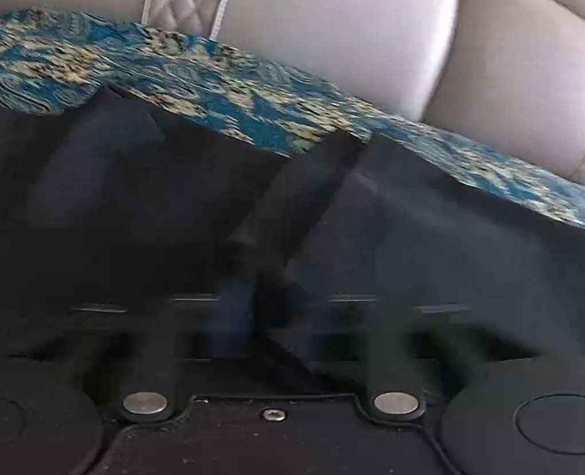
(1) How far is the surface at (x=459, y=152) from me, looking through this camera? I need it in mm. Number only.
Solution: 396
(2) I'm trying to tell which is farther from the camera, the surface at (x=454, y=260) or the surface at (x=2, y=287).
Solution: surface at (x=454, y=260)
(3) How much further from the camera does the black pants at pixel (x=419, y=228) appear to be than the surface at (x=388, y=335)? I need it in mm. Number only.
Solution: 118
(4) i need the depth for the surface at (x=370, y=256)
I need it in mm. Number only.
Solution: 185
(5) The surface at (x=505, y=51) — depth? I need it in mm. Number only.
Solution: 484
(6) How far does the camera sit from the surface at (x=434, y=223)? I need it in mm. Number only.
Solution: 212
(7) need distance the surface at (x=454, y=260) to the black pants at pixel (x=419, y=228)
I need it in mm. Number only.
Solution: 24
